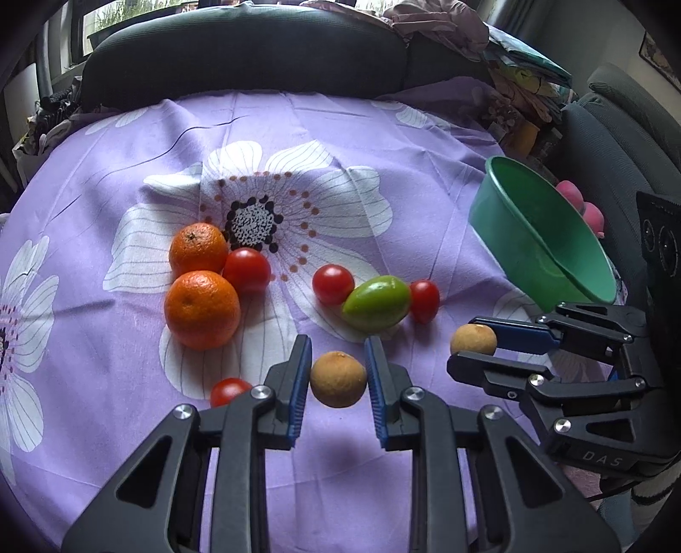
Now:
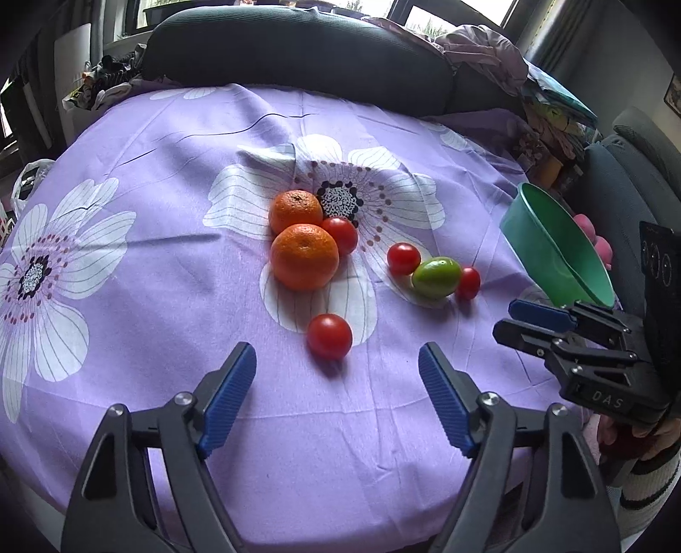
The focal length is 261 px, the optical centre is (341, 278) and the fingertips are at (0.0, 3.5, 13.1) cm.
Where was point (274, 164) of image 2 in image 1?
[177, 194]
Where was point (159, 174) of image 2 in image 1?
[80, 226]
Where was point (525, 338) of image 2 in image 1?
[490, 377]
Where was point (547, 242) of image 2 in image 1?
[525, 231]
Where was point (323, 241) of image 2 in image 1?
[208, 295]
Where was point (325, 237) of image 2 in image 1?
[214, 286]
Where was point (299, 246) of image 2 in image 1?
[182, 306]
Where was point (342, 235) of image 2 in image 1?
[248, 271]
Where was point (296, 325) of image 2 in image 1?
[203, 390]
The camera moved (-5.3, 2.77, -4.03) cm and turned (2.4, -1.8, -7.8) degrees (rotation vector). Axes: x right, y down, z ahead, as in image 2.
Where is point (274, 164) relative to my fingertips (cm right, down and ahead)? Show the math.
In image 1: (177, 194)
Lens distortion: too large to triangulate
Depth ≈ 21.5 cm
Right of the camera ≈ -6.1 cm
Down from the camera ≈ -10.3 cm
From the fingertips = (right, down, depth) - fingertips = (-6.1, -10.3, 21.5) - (0.0, 3.5, 13.1) = (-6.1, -13.8, 8.4) cm
If I closed now, would that point be between the fingertips? no
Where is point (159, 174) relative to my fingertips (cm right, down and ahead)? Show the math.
In image 1: (80, 226)
Lens distortion: too large to triangulate
Depth ≈ 19.8 cm
Right of the camera ≈ -18.0 cm
Down from the camera ≈ -10.3 cm
From the fingertips = (right, down, depth) - fingertips = (-18.0, -10.3, 19.8) - (0.0, 3.5, 13.1) = (-18.0, -13.8, 6.7) cm
If I closed now, would that point be between the fingertips? no
